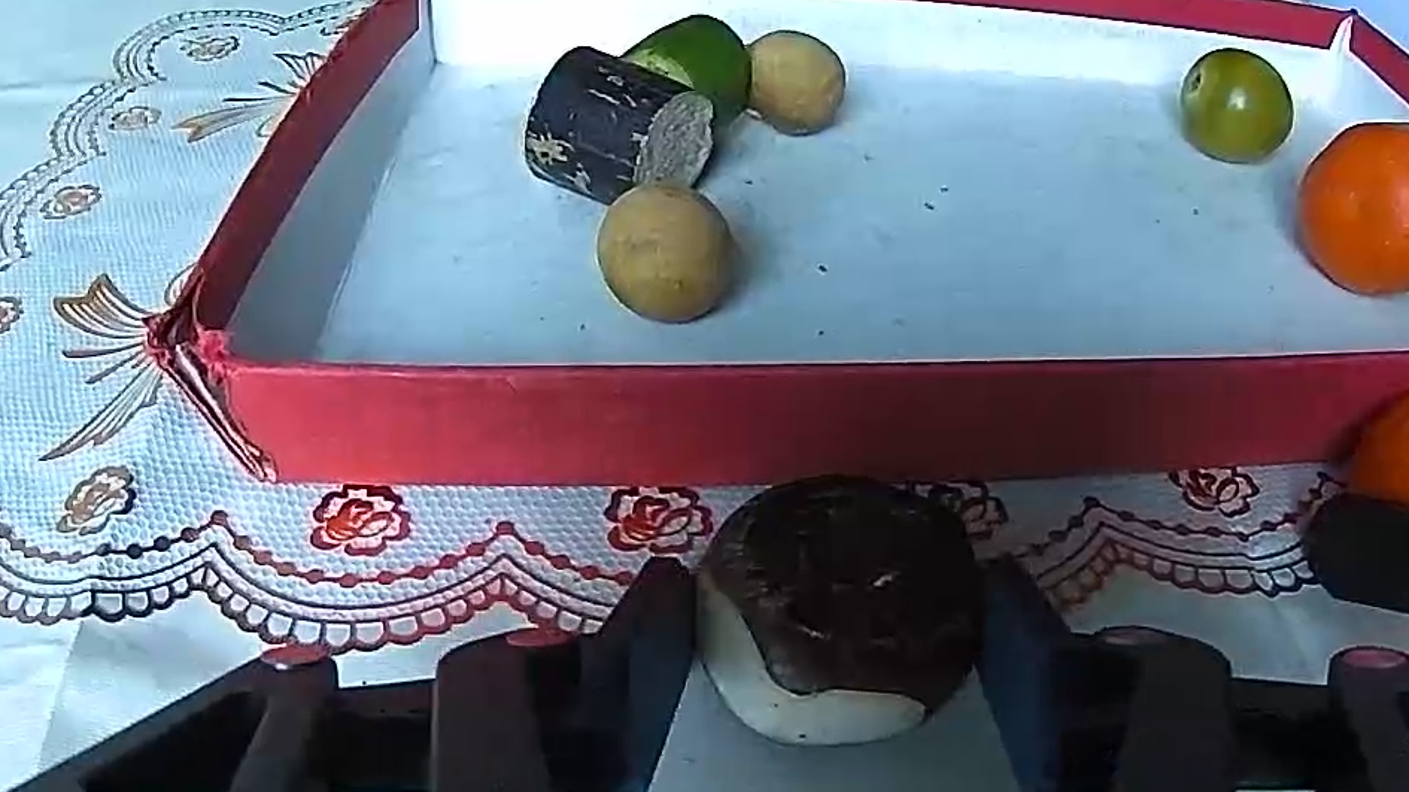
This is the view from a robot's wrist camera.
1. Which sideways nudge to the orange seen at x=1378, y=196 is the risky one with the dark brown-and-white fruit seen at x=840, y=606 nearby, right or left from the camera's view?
Left.
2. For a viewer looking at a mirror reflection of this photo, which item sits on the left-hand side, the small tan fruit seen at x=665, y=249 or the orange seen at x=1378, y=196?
The orange.
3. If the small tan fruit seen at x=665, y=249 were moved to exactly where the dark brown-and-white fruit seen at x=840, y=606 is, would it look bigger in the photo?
Yes.
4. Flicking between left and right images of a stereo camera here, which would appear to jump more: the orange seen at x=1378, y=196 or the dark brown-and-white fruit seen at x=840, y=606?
The dark brown-and-white fruit.
